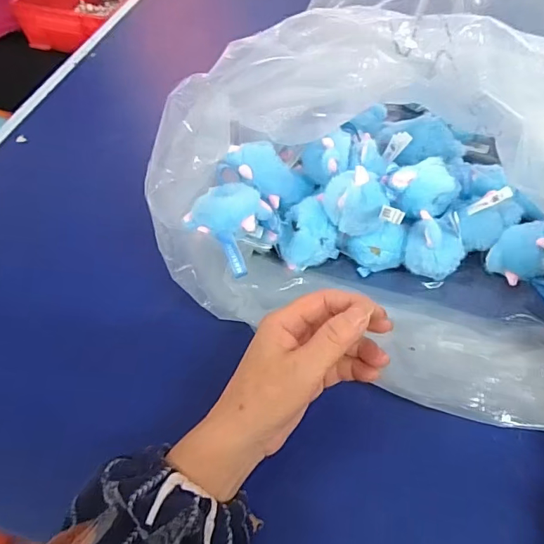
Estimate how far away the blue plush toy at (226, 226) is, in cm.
38.4
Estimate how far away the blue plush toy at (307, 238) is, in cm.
41.6
